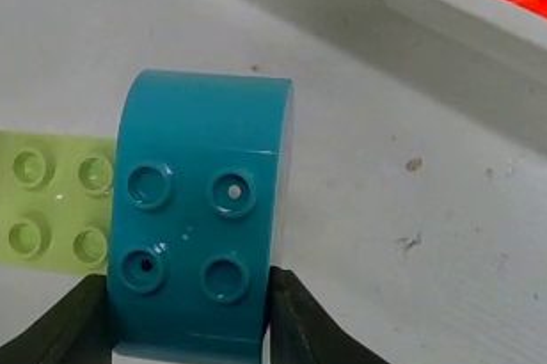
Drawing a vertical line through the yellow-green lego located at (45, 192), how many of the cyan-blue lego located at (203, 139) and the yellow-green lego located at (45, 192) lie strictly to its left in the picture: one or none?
None
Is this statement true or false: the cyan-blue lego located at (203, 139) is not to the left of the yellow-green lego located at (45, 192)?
True
